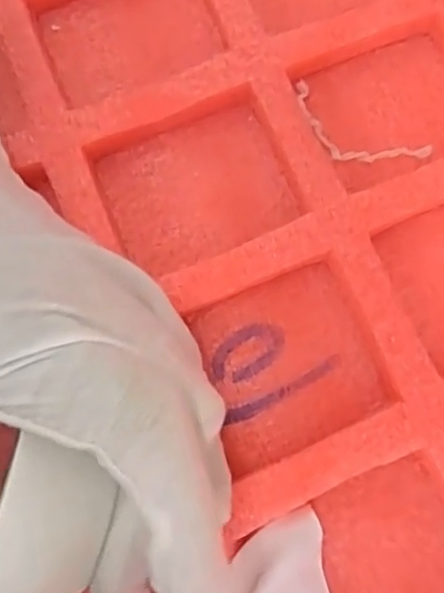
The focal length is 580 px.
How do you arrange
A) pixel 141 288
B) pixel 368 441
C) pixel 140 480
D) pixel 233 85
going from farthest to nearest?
pixel 233 85 → pixel 368 441 → pixel 141 288 → pixel 140 480

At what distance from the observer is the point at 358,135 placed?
0.704 ft

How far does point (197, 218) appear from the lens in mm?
215

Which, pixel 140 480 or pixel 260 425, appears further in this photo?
pixel 260 425

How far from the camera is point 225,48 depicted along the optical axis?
211 millimetres

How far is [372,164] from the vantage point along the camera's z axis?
0.687 feet

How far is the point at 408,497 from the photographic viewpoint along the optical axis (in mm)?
192

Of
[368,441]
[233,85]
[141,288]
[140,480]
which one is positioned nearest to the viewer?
[140,480]

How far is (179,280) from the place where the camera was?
0.20 m

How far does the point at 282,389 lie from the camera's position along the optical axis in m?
0.20

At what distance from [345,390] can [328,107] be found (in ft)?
0.35

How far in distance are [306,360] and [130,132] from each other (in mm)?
104

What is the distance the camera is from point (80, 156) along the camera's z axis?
209mm

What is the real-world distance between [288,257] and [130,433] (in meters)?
0.09

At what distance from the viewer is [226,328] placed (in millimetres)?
206

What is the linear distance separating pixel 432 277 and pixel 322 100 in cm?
8.1

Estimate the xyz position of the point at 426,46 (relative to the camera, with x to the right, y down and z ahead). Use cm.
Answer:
(8.3, -10.1, 21.7)

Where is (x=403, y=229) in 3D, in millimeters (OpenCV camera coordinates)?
(67, -25, 205)

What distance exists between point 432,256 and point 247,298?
0.07 m

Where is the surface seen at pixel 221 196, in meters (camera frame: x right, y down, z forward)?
(0.000, -0.038, 0.216)

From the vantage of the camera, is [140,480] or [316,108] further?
[316,108]

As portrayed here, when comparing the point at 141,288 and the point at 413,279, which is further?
the point at 413,279

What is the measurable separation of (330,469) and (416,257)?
0.08 m
